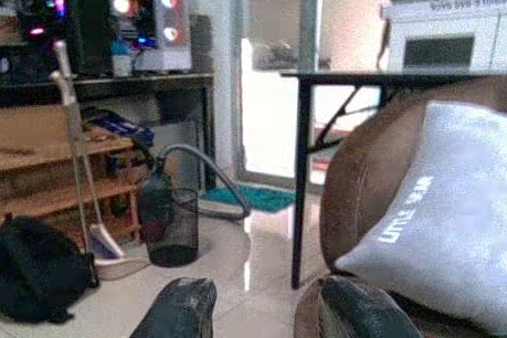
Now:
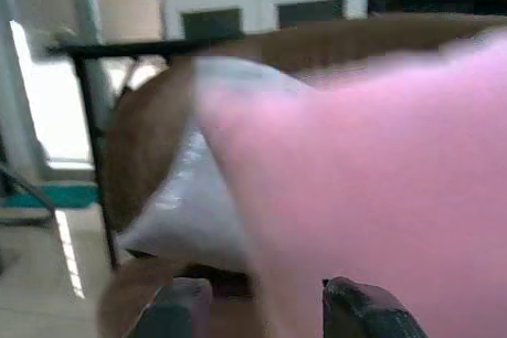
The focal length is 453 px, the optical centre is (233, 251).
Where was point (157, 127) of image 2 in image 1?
[378, 161]
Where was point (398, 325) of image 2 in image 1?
on the gripper
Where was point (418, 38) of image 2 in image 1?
out of view
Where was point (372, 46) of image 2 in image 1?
out of view
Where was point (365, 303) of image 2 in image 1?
on the gripper
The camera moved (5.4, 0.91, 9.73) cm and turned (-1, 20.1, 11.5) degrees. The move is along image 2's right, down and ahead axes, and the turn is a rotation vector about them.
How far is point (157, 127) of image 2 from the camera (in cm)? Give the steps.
Same point in image 1: (378, 161)
Lens distortion: small
With the camera's turn undone = (378, 161) rotated by (1, -20.1, -11.5) degrees = (195, 146)
Disparity in x = 195 - 157 = 38 px
Pixels from centre = 195 - 233 = -38 px
Depth = (focal length × move right - pixels from centre × move ahead) / disparity = (453 × 5.4 - (-38) × 9.73) / 38 = (2446.2 - (-369.74)) / 38 = 2815.94 / 38 = 74.1 cm
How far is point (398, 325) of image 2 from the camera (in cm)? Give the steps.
Same point in image 1: it moves with the camera, so can't triangulate
Estimated depth ≈ 7.4 cm
